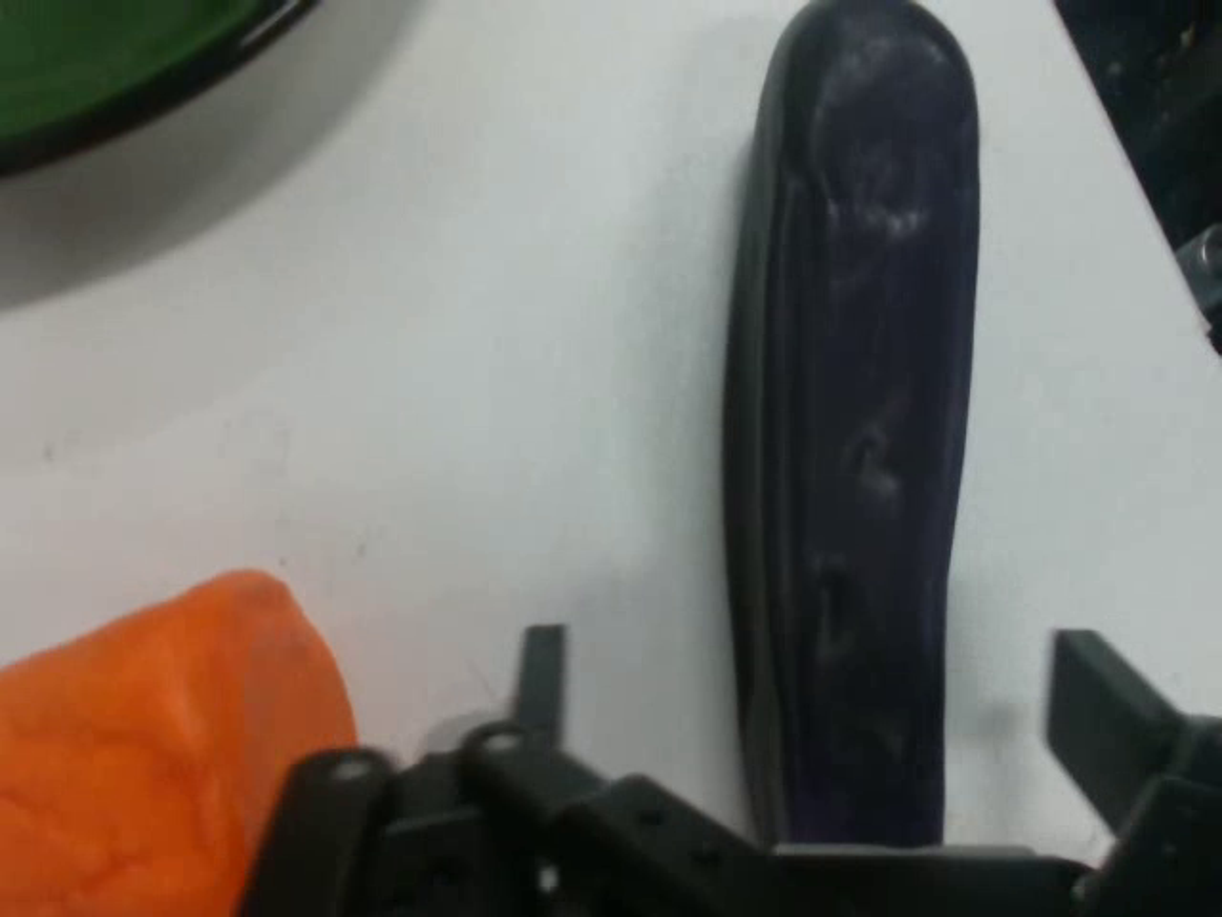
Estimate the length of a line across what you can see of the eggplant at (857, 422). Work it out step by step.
True span ≈ 4.3 cm
Edges: (724, 415), (964, 429)
Span in pixels = √((964 - 724)² + (429 - 415)²) = 240 px
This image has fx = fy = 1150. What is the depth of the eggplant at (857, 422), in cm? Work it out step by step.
Distance from the camera = focal length × true span / span in pixels = 1150 × 4.3 / 240 = 20.6 cm
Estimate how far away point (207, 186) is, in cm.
22.9
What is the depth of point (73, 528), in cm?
22.0
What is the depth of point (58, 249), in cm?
22.7
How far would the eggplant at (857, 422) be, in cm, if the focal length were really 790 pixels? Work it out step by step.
Distance from the camera = focal length × true span / span in pixels = 790 × 4.3 / 240 = 14.2 cm
